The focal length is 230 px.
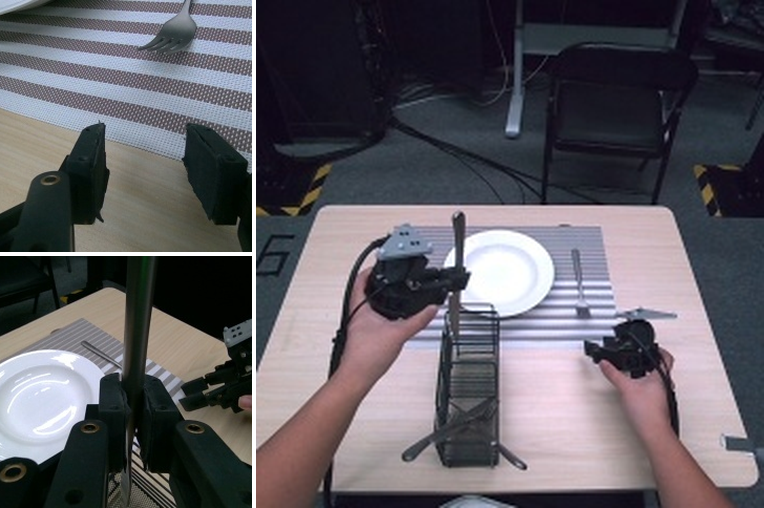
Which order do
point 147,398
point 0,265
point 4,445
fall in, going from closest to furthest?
1. point 147,398
2. point 4,445
3. point 0,265

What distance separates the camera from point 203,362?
0.48 metres

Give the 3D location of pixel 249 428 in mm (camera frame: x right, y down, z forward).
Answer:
(201, 76, 385)

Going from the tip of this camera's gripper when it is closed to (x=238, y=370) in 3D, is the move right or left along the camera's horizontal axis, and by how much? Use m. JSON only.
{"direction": "right", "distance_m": 0.150}

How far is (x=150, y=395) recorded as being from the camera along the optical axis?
0.09 meters

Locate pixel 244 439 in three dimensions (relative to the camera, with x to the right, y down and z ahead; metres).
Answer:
(0.185, 0.090, 0.371)

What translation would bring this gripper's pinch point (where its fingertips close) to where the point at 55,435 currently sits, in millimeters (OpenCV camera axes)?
(-105, 71, 211)

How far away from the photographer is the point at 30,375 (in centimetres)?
38.3

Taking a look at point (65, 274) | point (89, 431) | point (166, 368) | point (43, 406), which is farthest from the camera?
point (65, 274)

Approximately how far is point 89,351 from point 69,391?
0.12 m

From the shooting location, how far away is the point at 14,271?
107.8 cm

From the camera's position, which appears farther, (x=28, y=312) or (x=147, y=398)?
(x=28, y=312)

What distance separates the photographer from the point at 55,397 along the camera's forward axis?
37.3 centimetres

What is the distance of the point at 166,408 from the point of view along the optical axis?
0.264ft

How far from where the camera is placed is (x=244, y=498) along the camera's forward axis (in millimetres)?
51

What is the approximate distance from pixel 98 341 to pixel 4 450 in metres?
0.29

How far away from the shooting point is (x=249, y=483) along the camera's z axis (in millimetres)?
53

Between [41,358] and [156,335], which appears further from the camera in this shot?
[156,335]

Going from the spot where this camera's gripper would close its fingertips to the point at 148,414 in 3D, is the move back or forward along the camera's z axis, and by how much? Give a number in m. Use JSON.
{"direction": "back", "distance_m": 0.031}

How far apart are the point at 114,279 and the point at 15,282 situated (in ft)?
2.72

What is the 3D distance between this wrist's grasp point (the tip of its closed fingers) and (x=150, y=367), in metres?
0.34

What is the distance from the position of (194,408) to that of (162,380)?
9.6 cm

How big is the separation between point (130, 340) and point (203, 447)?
0.04 meters

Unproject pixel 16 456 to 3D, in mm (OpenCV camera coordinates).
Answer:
(-139, 94, 278)

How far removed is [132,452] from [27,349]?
296 millimetres

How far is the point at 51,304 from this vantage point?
164.9cm
